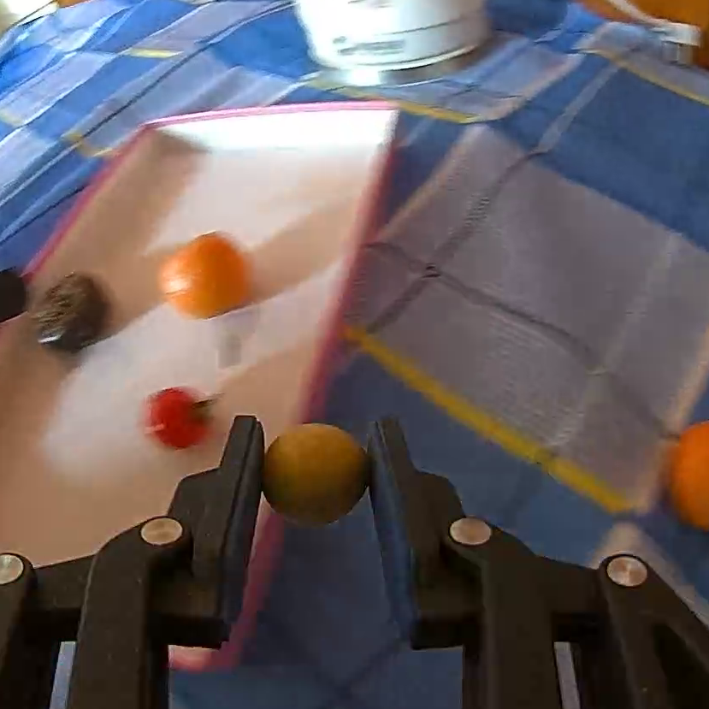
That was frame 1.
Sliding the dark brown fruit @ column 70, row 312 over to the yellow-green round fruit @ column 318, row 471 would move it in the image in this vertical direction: down.
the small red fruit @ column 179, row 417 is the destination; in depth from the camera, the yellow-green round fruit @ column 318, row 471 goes farther
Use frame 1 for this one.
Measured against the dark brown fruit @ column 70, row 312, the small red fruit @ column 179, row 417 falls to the right in the image.
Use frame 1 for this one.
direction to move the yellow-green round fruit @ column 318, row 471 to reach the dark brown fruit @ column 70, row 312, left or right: left
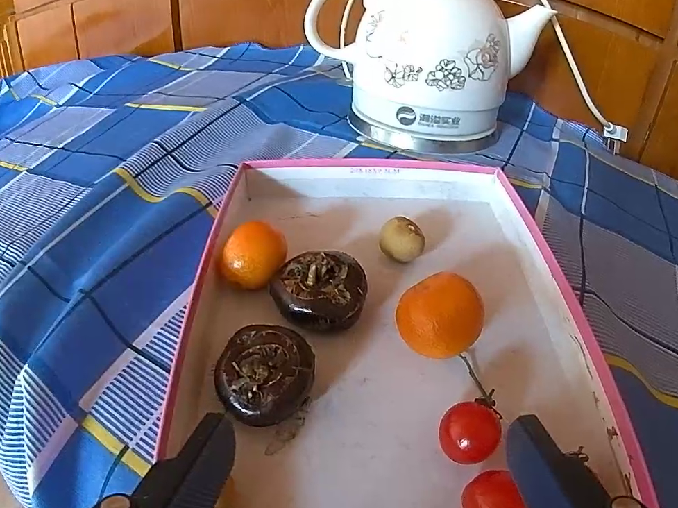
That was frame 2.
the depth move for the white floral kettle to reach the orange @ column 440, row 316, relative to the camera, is closer
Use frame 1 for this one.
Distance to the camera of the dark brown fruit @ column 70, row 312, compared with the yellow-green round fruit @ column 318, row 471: farther.
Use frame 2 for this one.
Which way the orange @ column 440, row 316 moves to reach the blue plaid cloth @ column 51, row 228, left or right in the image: left.
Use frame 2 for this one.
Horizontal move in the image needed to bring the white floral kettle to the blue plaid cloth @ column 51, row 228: left.
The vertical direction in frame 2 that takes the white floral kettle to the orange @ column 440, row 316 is down.
